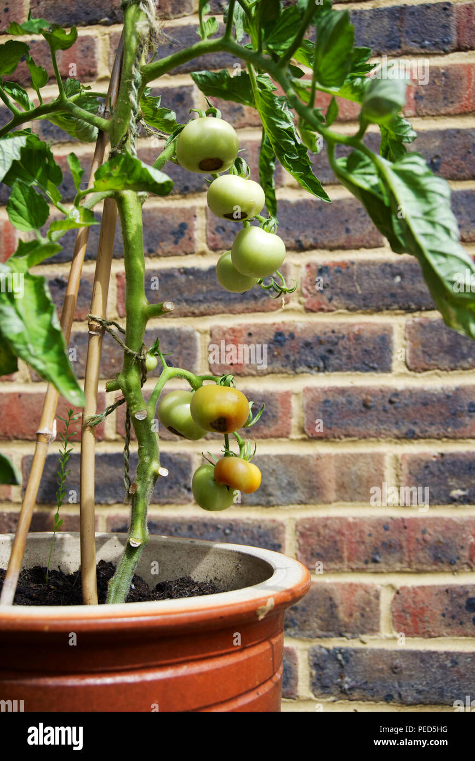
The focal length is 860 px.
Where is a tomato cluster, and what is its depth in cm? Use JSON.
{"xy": [232, 203], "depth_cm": 74.2}
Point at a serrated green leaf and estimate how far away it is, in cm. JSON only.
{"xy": [287, 142], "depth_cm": 73.8}
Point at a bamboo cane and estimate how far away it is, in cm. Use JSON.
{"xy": [93, 402], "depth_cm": 80.9}
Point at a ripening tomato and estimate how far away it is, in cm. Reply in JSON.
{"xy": [207, 145], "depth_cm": 71.3}
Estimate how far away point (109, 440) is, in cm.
113.3
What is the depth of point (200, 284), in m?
1.13
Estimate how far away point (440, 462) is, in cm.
107.1
